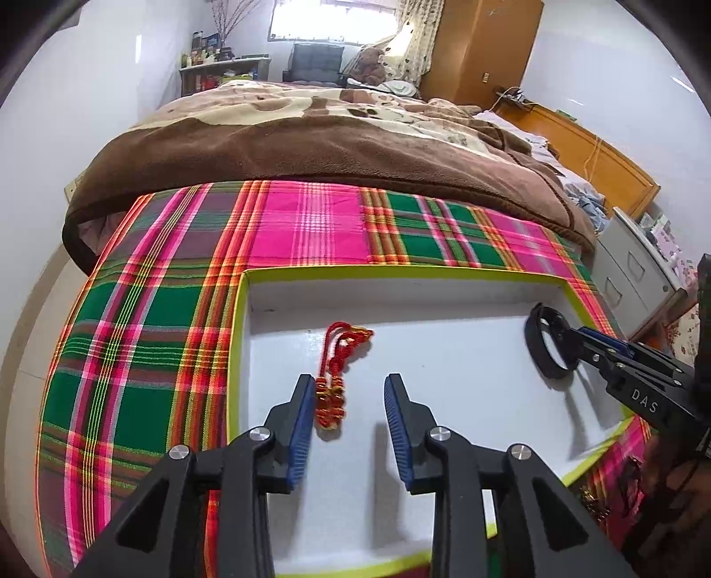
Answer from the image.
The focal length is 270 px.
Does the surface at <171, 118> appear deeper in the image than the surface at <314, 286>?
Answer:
yes
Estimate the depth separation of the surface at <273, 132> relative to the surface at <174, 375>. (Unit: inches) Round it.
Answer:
about 15 in
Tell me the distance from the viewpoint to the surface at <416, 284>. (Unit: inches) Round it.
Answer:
about 7 in
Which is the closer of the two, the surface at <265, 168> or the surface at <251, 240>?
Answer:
the surface at <251, 240>
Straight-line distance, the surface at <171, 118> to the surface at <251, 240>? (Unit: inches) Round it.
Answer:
about 27 in
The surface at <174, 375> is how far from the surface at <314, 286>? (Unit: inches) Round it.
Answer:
about 4 in
